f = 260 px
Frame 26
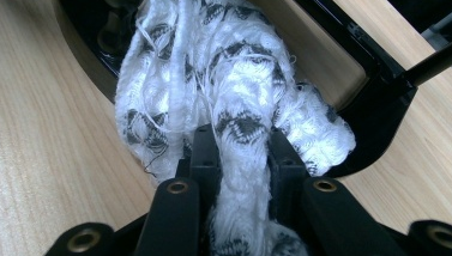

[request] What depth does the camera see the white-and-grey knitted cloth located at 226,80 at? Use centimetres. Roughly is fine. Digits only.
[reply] 9
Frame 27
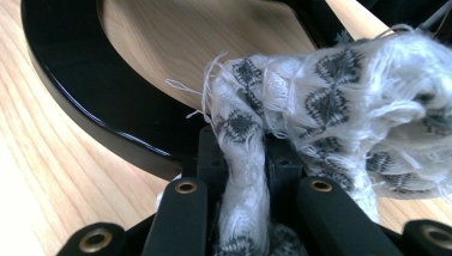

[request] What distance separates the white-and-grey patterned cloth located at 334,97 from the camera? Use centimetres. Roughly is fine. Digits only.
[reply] 8
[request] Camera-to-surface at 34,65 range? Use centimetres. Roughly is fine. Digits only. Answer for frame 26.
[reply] 11
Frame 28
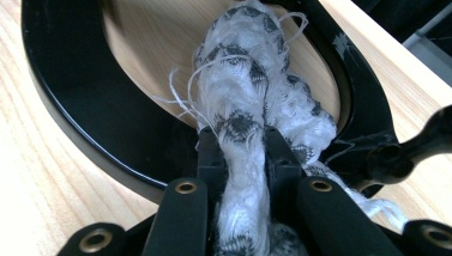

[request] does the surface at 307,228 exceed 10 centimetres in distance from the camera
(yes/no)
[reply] No.
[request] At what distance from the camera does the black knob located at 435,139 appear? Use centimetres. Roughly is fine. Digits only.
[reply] 8
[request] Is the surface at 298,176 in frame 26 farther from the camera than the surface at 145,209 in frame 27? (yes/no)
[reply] No.
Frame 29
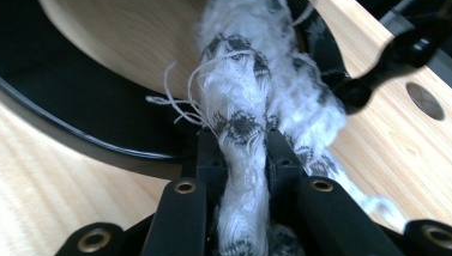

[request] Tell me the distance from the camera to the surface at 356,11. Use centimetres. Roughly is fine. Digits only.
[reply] 33
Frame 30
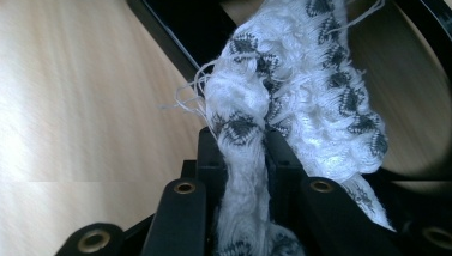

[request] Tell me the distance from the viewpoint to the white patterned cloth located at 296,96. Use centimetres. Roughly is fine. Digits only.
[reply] 10
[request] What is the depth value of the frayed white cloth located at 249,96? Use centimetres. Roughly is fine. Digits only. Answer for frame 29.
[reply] 9
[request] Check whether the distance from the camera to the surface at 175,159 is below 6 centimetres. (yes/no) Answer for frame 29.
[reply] No.
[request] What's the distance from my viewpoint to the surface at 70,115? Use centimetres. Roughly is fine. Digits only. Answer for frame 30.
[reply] 10
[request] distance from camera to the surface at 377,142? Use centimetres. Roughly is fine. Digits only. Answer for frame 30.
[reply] 10
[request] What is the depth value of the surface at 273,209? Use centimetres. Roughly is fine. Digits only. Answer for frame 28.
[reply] 8
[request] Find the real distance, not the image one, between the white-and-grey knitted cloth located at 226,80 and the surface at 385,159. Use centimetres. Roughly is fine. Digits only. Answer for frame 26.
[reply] 15
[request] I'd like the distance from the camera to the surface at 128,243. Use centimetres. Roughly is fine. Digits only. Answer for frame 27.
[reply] 6
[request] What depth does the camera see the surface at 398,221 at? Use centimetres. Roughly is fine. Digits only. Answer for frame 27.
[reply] 16
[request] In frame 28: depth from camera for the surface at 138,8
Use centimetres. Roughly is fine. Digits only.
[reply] 18
